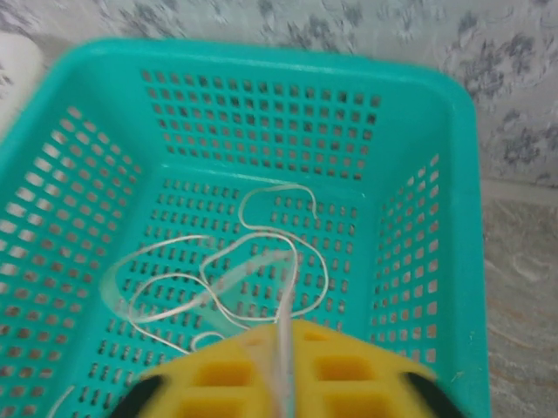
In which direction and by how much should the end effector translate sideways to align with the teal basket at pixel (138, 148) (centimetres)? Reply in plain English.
I'd say 11.6 cm to the left.
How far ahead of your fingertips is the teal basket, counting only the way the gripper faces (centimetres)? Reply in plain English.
That'd be 20.3 cm.
